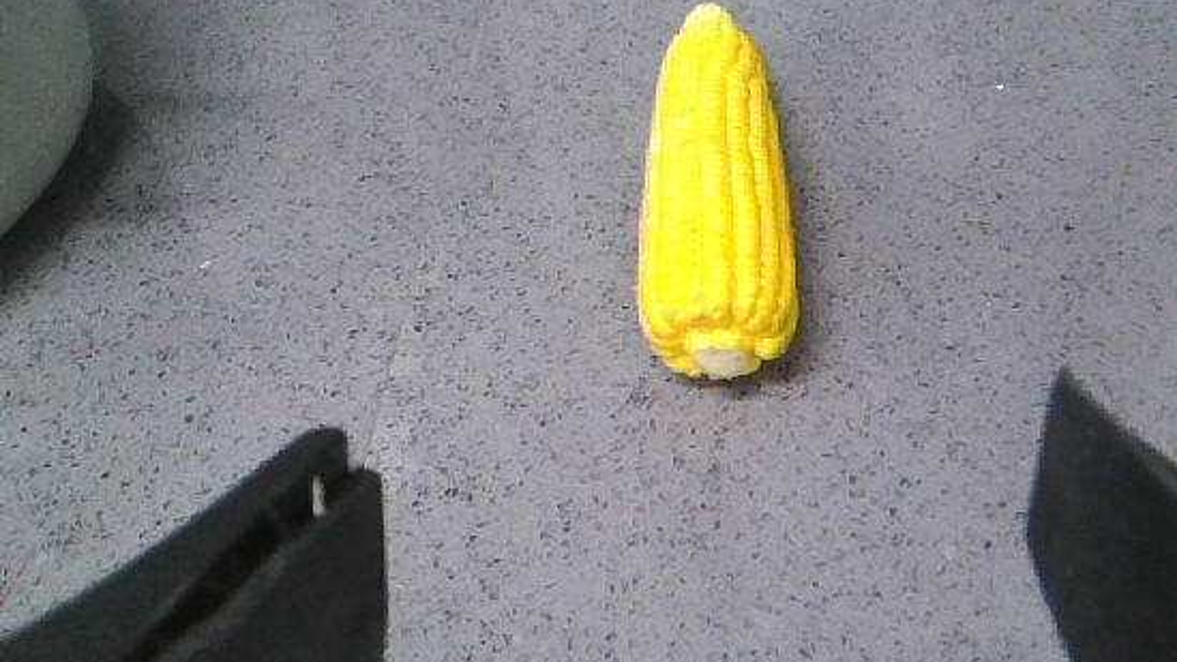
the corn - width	4.8 cm
